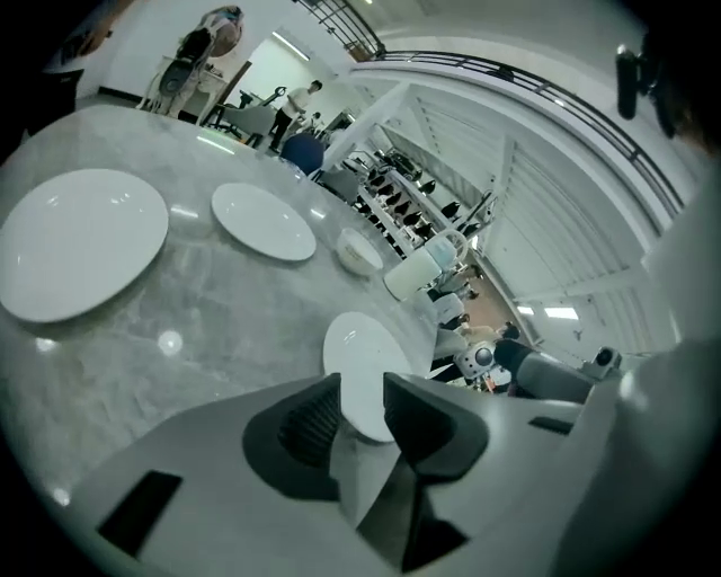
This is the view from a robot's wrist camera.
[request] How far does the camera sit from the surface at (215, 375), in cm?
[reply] approx. 8.0 centimeters
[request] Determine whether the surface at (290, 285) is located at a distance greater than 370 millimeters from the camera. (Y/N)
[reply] N
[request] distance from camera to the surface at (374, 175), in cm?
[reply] approx. 239.6 centimeters
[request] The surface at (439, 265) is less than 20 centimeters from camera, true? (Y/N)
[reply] N
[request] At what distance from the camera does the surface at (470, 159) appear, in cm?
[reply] approx. 228.6 centimeters
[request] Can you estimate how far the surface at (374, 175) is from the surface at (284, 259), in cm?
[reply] approx. 286.4 centimeters
